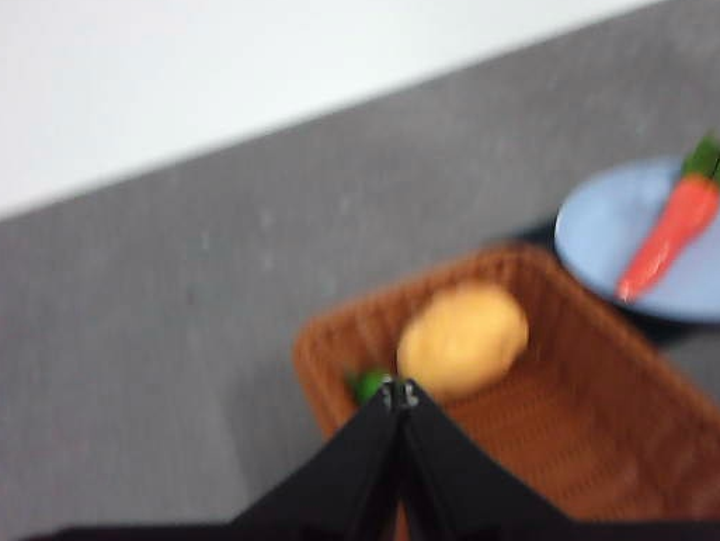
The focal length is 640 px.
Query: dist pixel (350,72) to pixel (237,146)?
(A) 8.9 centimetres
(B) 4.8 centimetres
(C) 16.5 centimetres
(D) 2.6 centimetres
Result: C
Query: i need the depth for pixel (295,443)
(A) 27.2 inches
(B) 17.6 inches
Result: B
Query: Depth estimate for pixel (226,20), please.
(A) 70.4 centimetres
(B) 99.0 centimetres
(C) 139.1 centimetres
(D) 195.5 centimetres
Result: A
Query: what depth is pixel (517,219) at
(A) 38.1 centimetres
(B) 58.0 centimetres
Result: B
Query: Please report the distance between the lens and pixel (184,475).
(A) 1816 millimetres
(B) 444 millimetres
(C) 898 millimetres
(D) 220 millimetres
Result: B
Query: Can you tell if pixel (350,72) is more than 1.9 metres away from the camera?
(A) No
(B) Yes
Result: A
